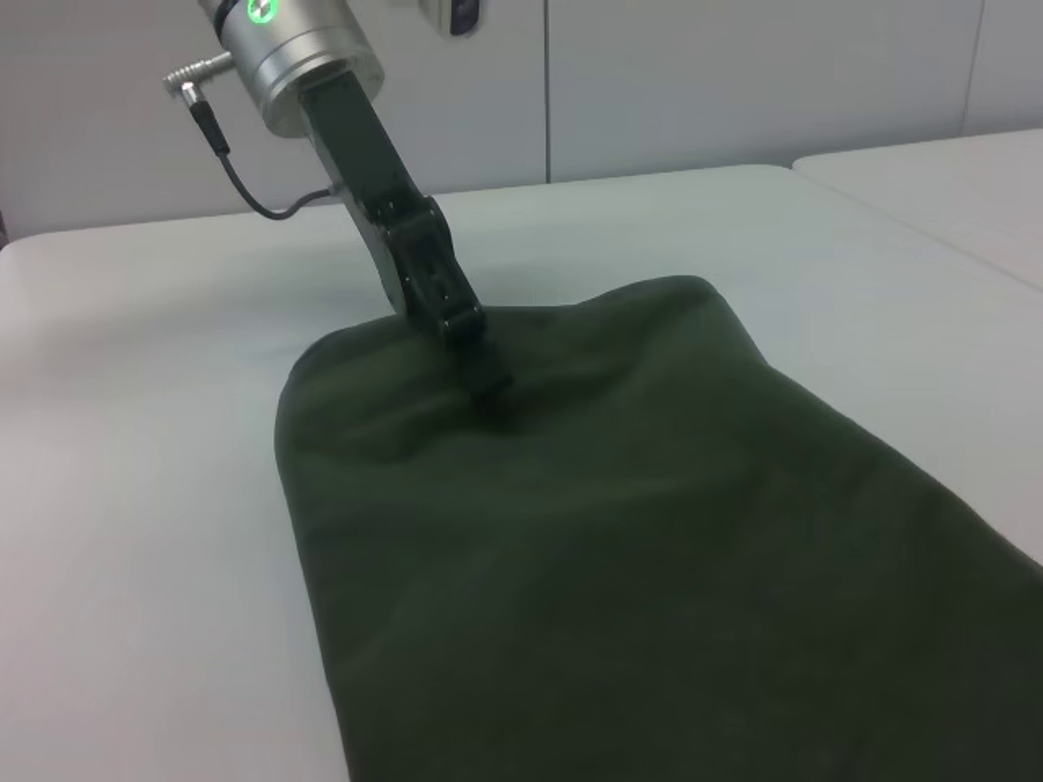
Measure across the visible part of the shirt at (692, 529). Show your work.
True size ≈ 25.8 cm
Opposite edges: (294, 529), (991, 529)
Size in pixels = 991 - 294 = 697 px
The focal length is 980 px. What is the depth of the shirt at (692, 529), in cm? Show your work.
Distance = focal length · true size / size in pixels = 980 · 25.8 / 697 = 36.3 cm
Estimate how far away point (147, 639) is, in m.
0.339
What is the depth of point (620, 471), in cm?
40.1
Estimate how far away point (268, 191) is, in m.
0.770
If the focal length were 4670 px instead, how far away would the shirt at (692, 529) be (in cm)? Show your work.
Distance = focal length · true size / size in pixels = 4670 · 25.8 / 697 = 172.9 cm
